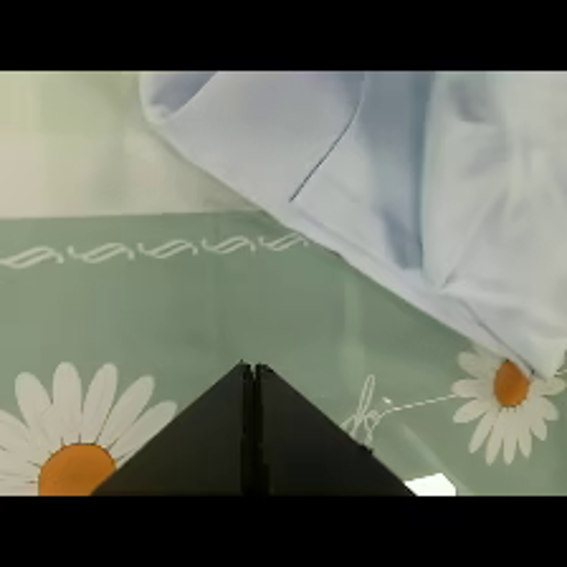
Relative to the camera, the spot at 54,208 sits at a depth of 0.29 metres.
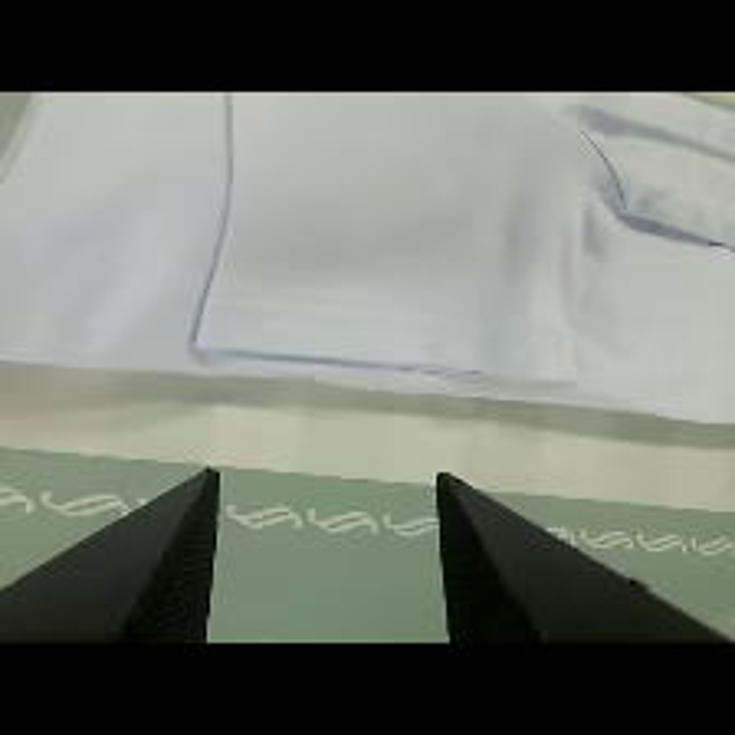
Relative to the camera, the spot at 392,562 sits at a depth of 0.34 metres.
